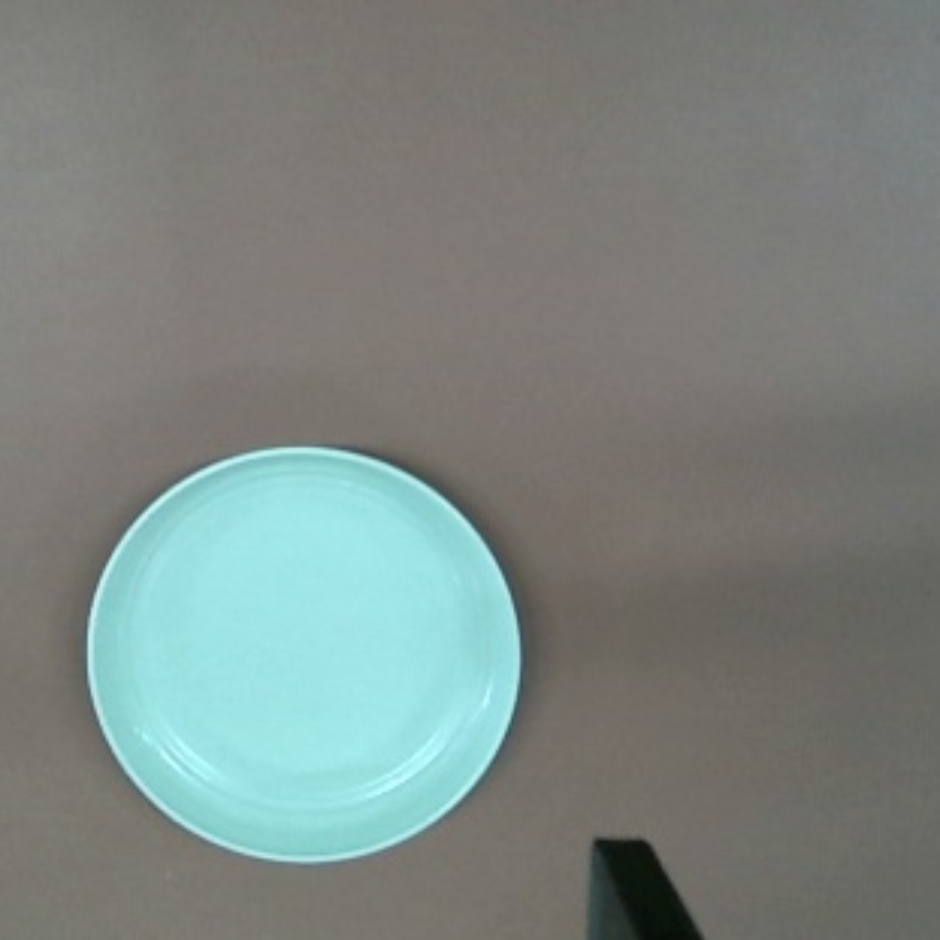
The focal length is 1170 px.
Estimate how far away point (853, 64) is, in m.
0.508
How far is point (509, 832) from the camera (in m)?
0.570
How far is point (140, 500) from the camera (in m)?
0.551
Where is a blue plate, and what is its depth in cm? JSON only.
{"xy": [306, 618], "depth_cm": 55.5}
